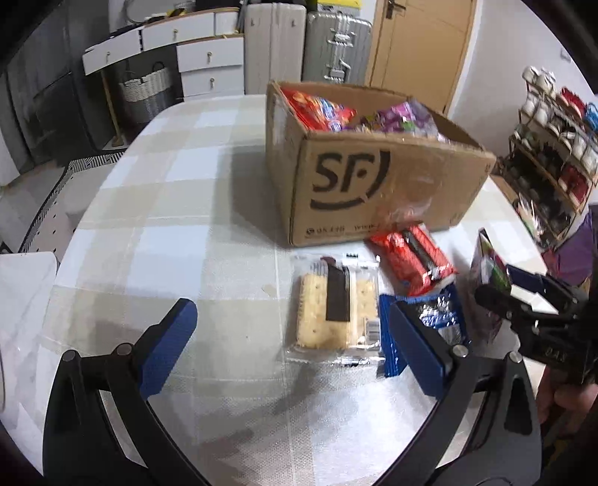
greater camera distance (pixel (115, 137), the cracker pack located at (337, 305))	pixel (115, 137)
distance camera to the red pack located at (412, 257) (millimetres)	174
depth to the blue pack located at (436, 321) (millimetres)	139
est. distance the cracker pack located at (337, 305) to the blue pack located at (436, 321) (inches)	3
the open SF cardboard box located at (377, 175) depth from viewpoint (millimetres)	151
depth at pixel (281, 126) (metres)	0.17
